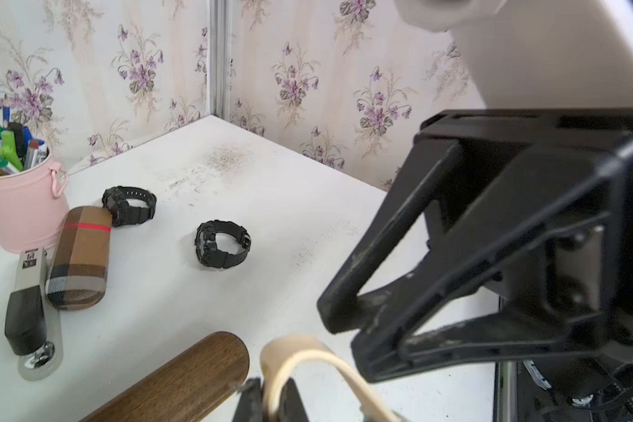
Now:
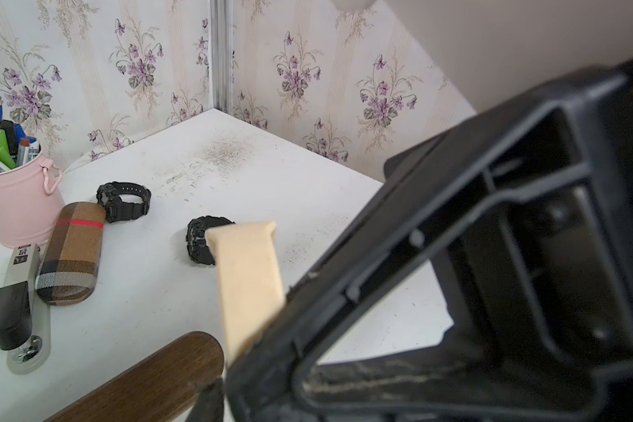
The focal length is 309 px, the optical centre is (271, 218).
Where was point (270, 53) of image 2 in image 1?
[269, 63]
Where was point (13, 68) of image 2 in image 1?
[17, 71]
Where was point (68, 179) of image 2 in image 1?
[71, 183]
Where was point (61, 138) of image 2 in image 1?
[61, 141]
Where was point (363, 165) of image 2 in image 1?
[360, 172]
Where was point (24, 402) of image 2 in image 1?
[40, 409]
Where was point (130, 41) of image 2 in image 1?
[133, 46]
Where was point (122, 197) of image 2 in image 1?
[129, 201]
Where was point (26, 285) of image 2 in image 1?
[38, 289]
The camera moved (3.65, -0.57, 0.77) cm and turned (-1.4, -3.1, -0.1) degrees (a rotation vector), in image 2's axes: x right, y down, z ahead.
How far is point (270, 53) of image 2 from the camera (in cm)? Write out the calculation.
In image 1: (269, 63)
Lens distortion: small, but non-square pixels can throw off triangulation
Depth by eye ≈ 72.9 cm
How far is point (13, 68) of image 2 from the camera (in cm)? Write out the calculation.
In image 1: (17, 71)
Lens distortion: small, but non-square pixels can throw off triangulation
Depth by eye ≈ 47.8 cm
